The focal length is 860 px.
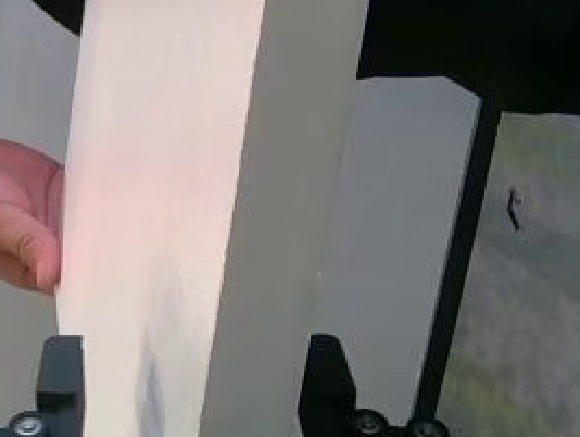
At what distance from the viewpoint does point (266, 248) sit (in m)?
0.132

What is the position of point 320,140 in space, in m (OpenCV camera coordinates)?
(0.004, -0.012, 0.128)

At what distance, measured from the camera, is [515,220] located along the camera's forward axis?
1.495 meters

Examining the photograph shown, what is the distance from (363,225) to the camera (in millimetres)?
1556

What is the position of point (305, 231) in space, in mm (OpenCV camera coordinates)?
(2, 2, 131)

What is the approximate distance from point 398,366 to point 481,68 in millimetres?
1062

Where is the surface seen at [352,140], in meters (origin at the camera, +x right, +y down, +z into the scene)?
(0.104, -0.137, 1.504)

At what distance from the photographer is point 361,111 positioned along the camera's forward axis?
149.6cm

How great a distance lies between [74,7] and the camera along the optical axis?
0.611 meters

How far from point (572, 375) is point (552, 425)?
9.0 cm

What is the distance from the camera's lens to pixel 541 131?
1448 millimetres

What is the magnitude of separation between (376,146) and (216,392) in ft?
4.602

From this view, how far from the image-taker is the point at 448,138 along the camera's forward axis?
156.2cm

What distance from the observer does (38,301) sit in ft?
4.586

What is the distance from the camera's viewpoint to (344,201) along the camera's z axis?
5.021ft

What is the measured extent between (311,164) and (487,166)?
1493 millimetres
